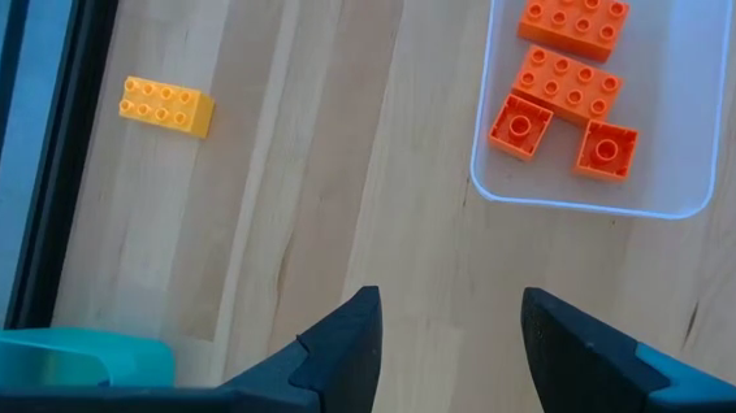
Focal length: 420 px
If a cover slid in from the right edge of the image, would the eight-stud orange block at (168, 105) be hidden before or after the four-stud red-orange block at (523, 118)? after
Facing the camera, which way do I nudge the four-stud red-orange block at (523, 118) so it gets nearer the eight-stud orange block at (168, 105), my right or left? right
